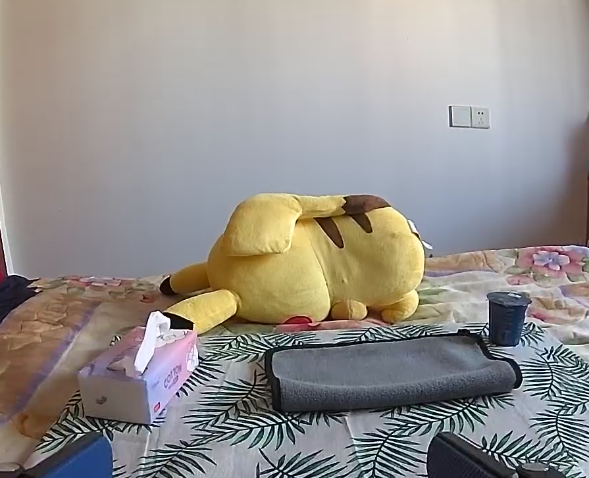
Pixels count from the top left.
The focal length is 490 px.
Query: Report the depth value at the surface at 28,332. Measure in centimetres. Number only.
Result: 71.3
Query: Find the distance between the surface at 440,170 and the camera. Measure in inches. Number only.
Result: 72.5
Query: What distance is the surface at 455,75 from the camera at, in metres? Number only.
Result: 1.782
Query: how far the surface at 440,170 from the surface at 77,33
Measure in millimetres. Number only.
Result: 1518
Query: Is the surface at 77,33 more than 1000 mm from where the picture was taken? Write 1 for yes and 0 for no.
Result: 1
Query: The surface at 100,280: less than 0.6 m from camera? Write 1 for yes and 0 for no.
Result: 0
